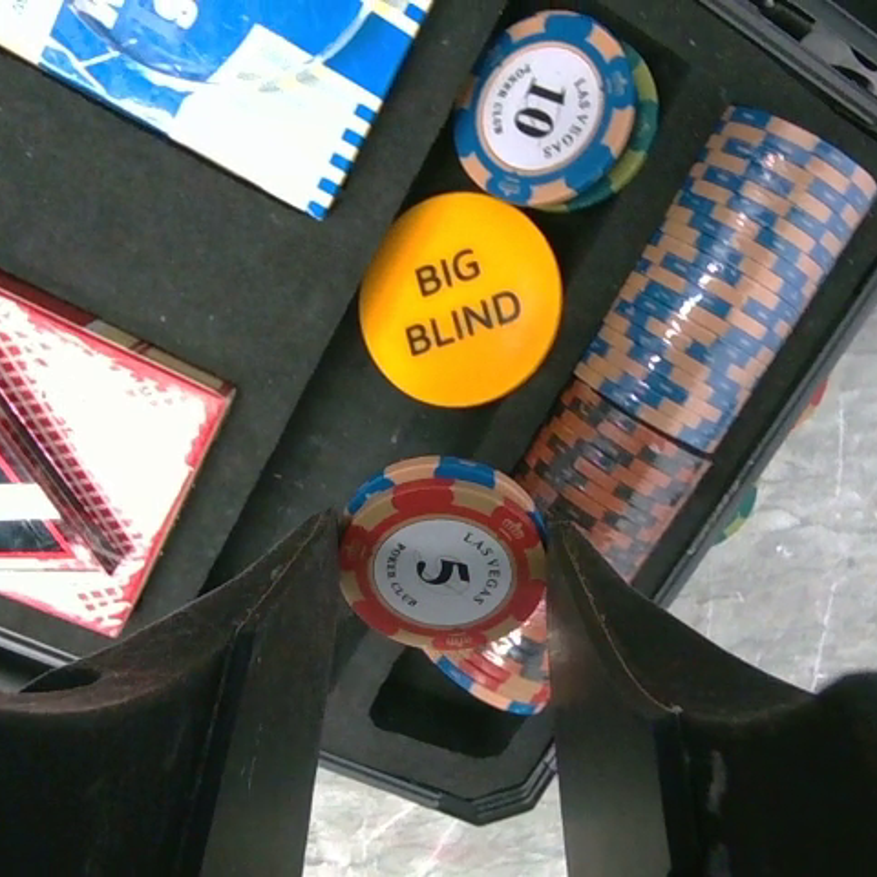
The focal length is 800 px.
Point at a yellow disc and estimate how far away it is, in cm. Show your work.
Position in the image: (461, 284)
Edges: (414, 397), (511, 205)
Span in pixels = sqrt((511 - 414)**2 + (397 - 205)**2) = 215 px
True span ~ 4.9 cm
Distance = focal length * true span / span in pixels = 800 * 4.9 / 215 = 18.2 cm
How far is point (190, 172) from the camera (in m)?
0.161
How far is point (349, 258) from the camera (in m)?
0.170
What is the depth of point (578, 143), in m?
0.163
